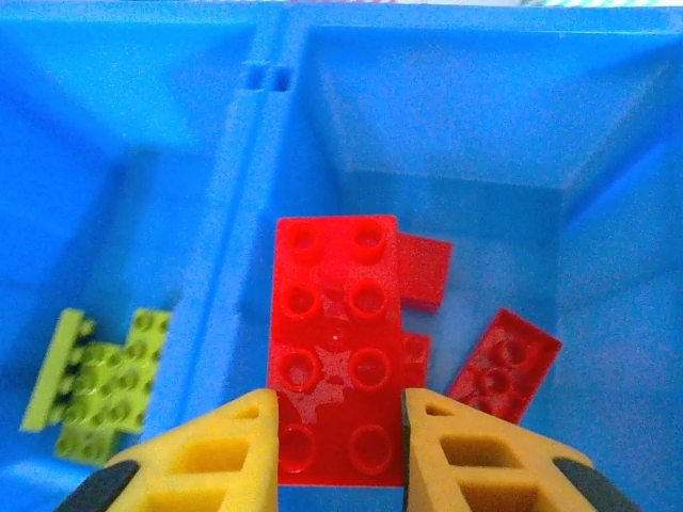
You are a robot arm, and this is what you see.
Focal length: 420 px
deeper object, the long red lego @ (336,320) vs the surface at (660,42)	surface at (660,42)
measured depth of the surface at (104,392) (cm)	23.4
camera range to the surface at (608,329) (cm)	16.2
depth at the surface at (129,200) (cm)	27.9
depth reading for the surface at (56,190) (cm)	24.2
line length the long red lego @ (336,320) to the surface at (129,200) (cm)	23.7
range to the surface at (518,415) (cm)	19.2
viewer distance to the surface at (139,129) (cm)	25.9
